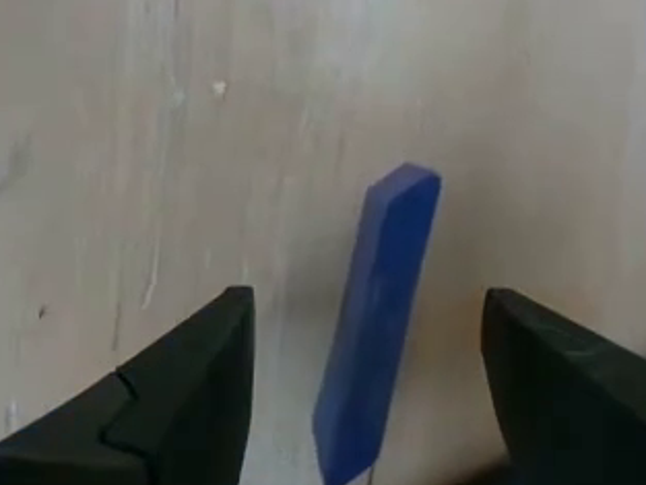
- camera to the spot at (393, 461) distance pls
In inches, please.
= 4.2
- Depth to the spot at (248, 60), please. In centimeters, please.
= 9.7
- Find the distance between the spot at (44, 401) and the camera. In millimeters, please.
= 102
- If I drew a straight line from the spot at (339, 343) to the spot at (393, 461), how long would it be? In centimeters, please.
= 2.1
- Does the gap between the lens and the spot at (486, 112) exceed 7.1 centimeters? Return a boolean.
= True
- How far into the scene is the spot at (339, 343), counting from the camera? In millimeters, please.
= 103
